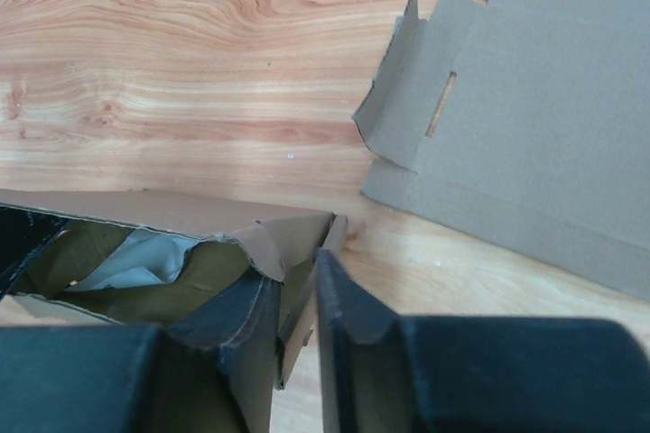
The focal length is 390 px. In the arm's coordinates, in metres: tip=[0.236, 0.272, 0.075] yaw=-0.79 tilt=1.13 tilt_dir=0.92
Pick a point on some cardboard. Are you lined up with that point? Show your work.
Cardboard: pixel (545, 167)
Spot straight below the gripper: (322, 274)
Error right in the image ~ 0.114 m
Error up in the image ~ 0.049 m
Image right, in the arm's axes = (cos(yaw), sin(yaw)) = (cos(-0.79), sin(-0.79)) = (0.704, -0.710)
Image up, in the arm's axes = (-sin(yaw), cos(yaw)) = (0.710, 0.704)
Move = error right * image right + error up * image up = 0.114 * (0.704, -0.710) + 0.049 * (0.710, 0.704) = (0.115, -0.046) m
New position = tip + move = (0.236, 0.272) + (0.115, -0.046) = (0.351, 0.226) m
Distance to move = sqrt(0.115**2 + (-0.046)**2) = 0.124 m
Lined up (within 0.02 m)? 0.124 >= 0.02, so no
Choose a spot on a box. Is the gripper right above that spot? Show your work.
Box: pixel (86, 234)
Spot straight below the gripper: (322, 274)
Error right in the image ~ -0.109 m
Error up in the image ~ 0.019 m
Image right, in the arm's axes = (cos(yaw), sin(yaw)) = (cos(-0.79), sin(-0.79)) = (0.704, -0.710)
Image up, in the arm's axes = (-sin(yaw), cos(yaw)) = (0.710, 0.704)
Move = error right * image right + error up * image up = -0.109 * (0.704, -0.710) + 0.019 * (0.710, 0.704) = (-0.063, 0.091) m
New position = tip + move = (0.236, 0.272) + (-0.063, 0.091) = (0.173, 0.363) m
Distance to move = sqrt((-0.063)**2 + 0.091**2) = 0.111 m
Lined up (within 0.02 m)? 0.111 >= 0.02, so no
